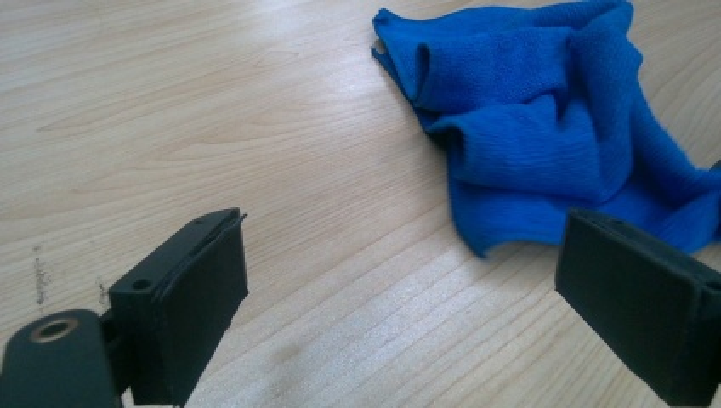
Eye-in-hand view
<question>Is the cloth seen at (546, 119) in excess of 8 cm from the lens? Reply YES or NO.</question>
<answer>YES</answer>
<question>How far is the spot at (444, 28) away from the spot at (635, 84)? Reply in plain English.</question>
<answer>Roughly 13.9 cm in a straight line.</answer>
<question>what depth is the spot at (56, 162) at
Reply in plain English.</question>
<answer>Maybe 18.8 cm.</answer>
<question>In this picture, how far from the camera is the spot at (189, 281)? Reply in plain English.</question>
<answer>7.0 cm.</answer>
